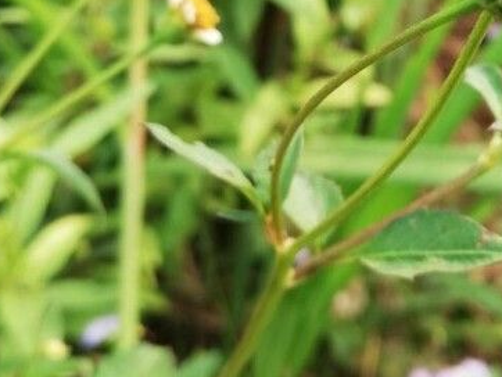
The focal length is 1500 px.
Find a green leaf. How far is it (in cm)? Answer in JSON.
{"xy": [437, 246], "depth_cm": 14.5}
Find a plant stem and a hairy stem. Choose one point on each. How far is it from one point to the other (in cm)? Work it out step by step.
Plant stem: pixel (341, 81), depth ≈ 13.2 cm
Hairy stem: pixel (408, 139), depth ≈ 13.7 cm
Gap in the image plane ≈ 0.8 cm
Depth gap = 13.7 - 13.2 = 0.5 cm
Straight-line distance = sqrt(gap in the image plane^2 + depth gap^2) = sqrt(0.8^2 + 0.5^2) = 0.9 cm
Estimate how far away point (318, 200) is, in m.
0.16
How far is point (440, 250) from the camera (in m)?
0.14
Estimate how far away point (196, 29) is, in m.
0.18
